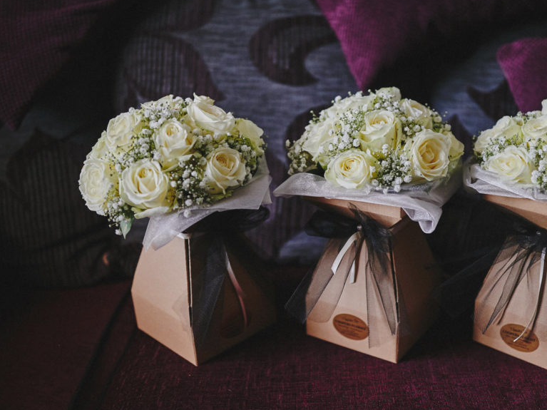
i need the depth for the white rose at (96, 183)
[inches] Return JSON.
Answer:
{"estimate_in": 34}
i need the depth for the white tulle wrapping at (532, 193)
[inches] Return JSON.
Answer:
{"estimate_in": 33}
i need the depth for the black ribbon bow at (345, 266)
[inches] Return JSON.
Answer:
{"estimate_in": 37}
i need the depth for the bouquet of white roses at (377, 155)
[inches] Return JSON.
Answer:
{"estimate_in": 35}
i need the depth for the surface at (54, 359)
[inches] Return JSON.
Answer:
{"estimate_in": 39}
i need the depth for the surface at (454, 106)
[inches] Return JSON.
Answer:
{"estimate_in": 44}
